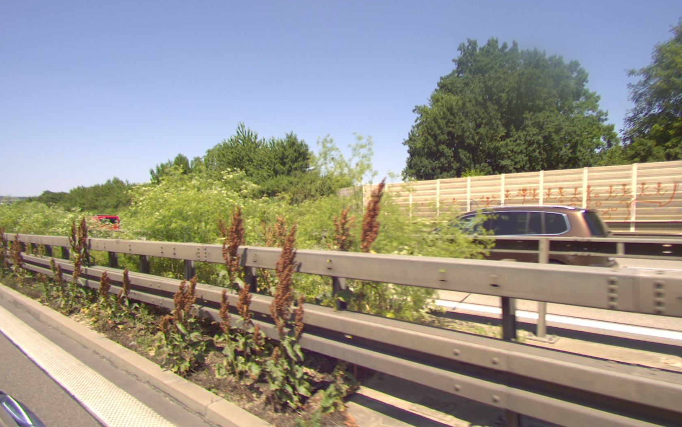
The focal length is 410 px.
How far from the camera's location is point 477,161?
37.3 m

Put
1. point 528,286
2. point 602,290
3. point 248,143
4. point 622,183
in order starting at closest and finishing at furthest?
point 602,290 → point 528,286 → point 622,183 → point 248,143

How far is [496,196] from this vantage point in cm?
2251

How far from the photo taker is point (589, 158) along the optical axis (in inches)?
1458

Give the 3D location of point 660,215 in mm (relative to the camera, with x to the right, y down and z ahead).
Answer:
(14112, 83, 17563)

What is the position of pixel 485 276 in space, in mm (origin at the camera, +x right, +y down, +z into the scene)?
(830, 349, 2312)

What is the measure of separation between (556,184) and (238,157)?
4187 cm

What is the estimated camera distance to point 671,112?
2270 cm

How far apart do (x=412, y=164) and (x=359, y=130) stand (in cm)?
4480

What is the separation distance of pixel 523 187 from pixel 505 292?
69.7ft

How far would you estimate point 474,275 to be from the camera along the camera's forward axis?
92.8 inches

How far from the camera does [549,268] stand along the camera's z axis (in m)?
2.08

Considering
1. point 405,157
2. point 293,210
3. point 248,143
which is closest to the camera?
point 293,210

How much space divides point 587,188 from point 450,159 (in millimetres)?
18360

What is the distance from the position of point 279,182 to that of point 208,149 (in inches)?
1501

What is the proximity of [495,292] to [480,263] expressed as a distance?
0.60 feet

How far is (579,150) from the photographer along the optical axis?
3701cm

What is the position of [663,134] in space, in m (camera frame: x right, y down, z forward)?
(20.70, -4.92, 25.64)

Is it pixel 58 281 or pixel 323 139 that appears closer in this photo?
pixel 323 139

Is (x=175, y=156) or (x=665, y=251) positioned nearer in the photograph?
(x=665, y=251)

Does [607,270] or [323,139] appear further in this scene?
[323,139]

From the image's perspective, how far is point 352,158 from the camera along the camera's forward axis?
16.1ft

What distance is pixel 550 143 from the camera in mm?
41576
